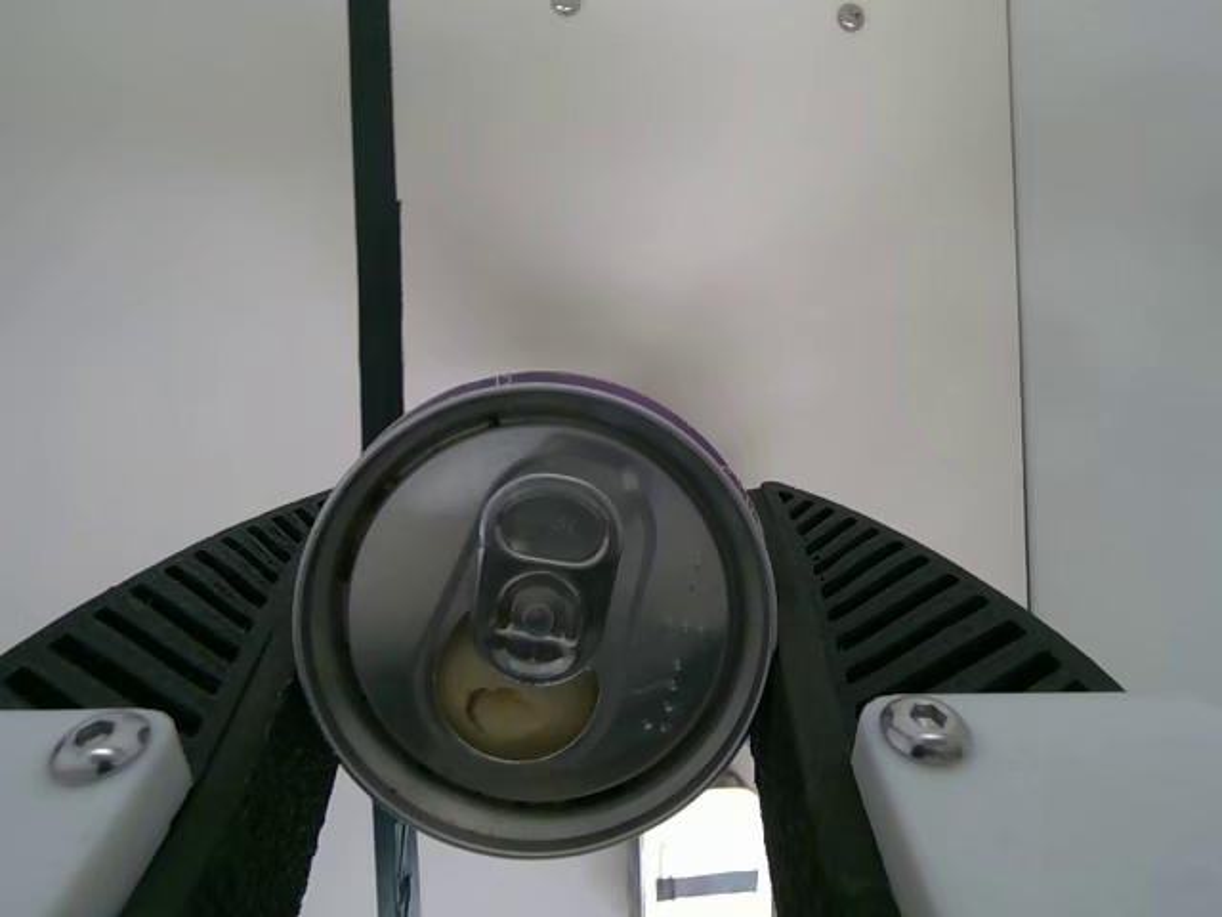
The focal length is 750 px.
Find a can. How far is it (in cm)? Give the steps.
Position in the image: (537, 597)
Edge pixels: (534, 373), (534, 856)
Span in pixels = 856 − 373 = 483 px
Actual span ≈ 5.3 cm
Depth = focal length × actual span ÷ span in pixels = 750 × 5.3 ÷ 483 = 8.2 cm
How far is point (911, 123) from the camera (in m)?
0.368
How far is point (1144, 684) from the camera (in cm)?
31.3
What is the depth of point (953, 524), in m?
0.368
